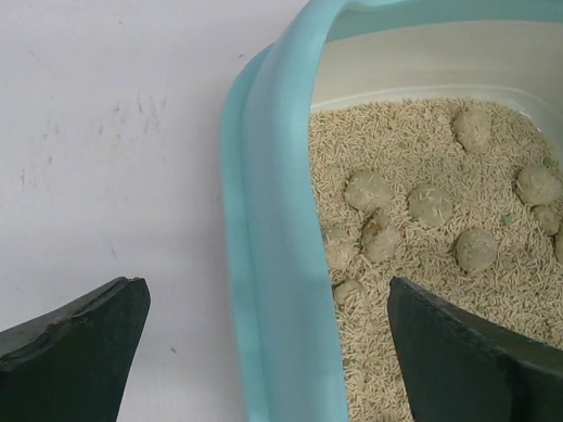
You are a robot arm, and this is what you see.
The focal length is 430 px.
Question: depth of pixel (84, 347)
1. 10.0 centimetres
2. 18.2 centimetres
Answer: 1. 10.0 centimetres

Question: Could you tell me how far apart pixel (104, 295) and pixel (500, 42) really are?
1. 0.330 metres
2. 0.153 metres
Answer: 1. 0.330 metres

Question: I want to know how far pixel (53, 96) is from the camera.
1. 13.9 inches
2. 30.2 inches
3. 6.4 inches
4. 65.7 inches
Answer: 1. 13.9 inches

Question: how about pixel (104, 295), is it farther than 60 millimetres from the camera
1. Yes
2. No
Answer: 1. Yes

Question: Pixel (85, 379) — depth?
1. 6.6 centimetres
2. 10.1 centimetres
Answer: 2. 10.1 centimetres

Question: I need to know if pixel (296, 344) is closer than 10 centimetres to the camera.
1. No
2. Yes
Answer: 1. No

